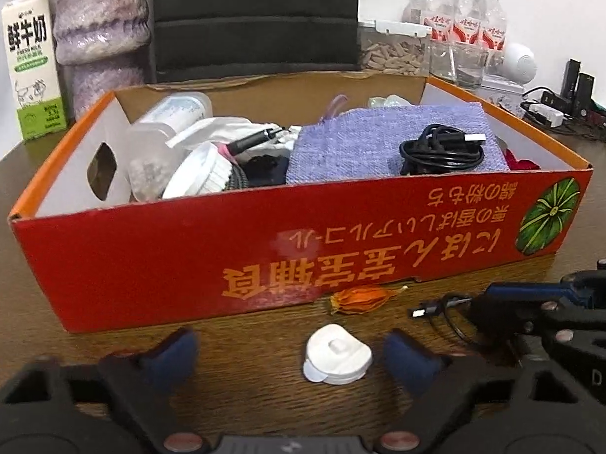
How wide is the white lid at (335, 360), so I know how far to open the claw? [inches] Round it.
1
please estimate depth for the purple cloth at (352, 145)
[inches] Round it.
9
What's the depth of the white lid at (335, 360) in this frame? [inches] Round it.
6
Taking depth into account, what's the distance between the white lid at (335, 360) and the milk carton at (25, 16)? [inches] Round it.
21
